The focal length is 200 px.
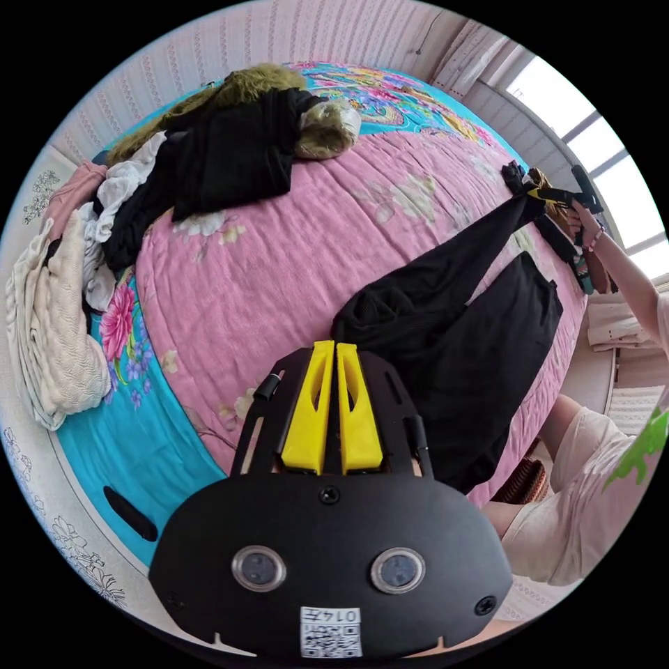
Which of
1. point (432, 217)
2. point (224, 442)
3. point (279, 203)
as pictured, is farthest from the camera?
point (432, 217)

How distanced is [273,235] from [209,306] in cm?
12.5

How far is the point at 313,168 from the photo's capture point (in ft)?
0.84

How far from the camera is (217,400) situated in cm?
20.7

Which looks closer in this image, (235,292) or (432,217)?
(235,292)

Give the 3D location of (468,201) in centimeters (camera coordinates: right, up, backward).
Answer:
(29.3, 30.7, -30.5)

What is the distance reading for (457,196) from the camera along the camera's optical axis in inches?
11.76

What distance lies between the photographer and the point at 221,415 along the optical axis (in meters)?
0.21

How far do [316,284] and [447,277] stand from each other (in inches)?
7.74

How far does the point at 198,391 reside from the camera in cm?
20.4

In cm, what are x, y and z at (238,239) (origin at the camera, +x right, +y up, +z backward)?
(-13.2, 13.7, -22.7)

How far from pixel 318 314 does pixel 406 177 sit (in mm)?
324

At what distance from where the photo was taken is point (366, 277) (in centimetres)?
24.4

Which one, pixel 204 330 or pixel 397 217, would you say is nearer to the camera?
pixel 204 330

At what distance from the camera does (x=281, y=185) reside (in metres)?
0.23

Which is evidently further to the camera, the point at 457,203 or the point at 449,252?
the point at 457,203

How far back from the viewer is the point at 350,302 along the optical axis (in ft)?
0.76

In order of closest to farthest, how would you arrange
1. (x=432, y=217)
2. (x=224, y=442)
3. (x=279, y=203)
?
1. (x=224, y=442)
2. (x=279, y=203)
3. (x=432, y=217)

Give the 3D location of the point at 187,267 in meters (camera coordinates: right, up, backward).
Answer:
(-0.206, 0.101, -0.213)

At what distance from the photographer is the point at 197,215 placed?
22.1 cm

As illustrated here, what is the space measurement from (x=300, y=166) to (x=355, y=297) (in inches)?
10.25

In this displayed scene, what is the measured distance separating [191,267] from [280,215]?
0.14m

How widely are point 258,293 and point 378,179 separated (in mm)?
284
